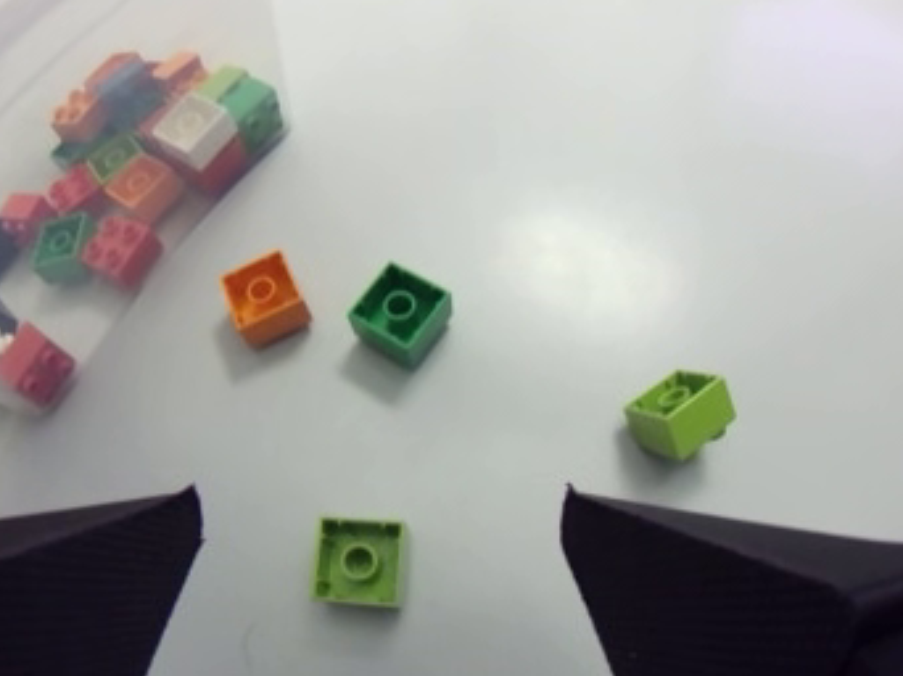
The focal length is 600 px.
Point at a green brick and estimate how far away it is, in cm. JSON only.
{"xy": [360, 545], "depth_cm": 20.6}
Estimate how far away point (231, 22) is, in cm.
25.0
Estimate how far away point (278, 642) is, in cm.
21.4
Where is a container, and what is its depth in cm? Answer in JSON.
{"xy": [54, 91], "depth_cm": 18.6}
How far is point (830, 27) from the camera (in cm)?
33.3
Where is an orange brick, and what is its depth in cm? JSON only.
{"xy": [265, 304], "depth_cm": 26.1}
